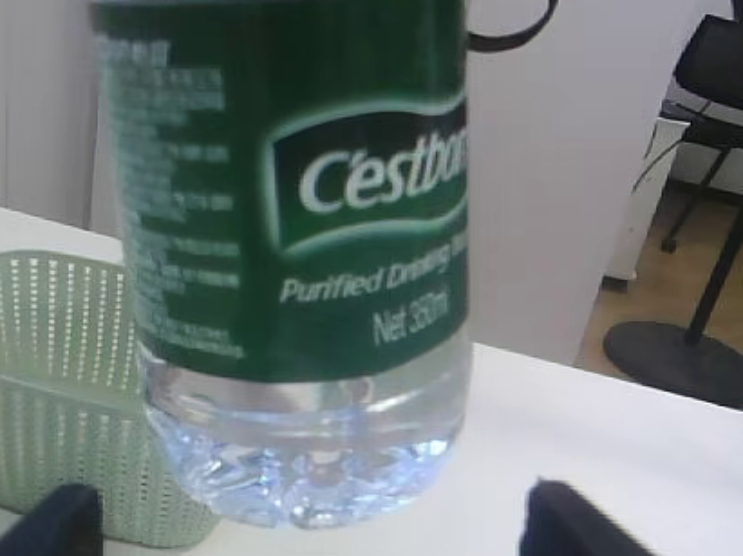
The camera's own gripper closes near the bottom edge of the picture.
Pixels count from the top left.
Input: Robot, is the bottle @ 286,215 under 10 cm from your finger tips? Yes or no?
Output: yes
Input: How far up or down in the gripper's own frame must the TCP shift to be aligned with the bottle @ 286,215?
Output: 4.2 cm up
